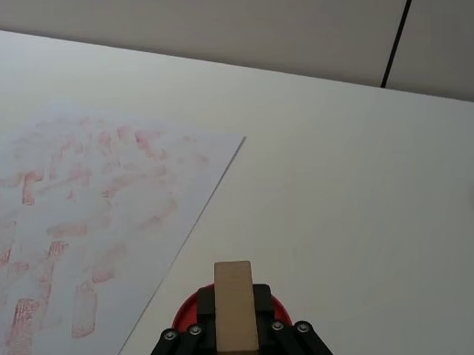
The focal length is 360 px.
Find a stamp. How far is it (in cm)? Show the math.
Position in the image: (235, 333)
Edge pixels: (215, 317), (255, 315)
Apparent size = sqrt((255 - 215)^2 + (317 - 315)^2) = 40 px
Actual size: about 1.7 cm
Depth = focal length * actual size / apparent size = 360 * 1.7 / 40 = 15.3 cm
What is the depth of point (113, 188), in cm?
28.3
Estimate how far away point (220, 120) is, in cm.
34.9
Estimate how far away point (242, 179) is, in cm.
29.2
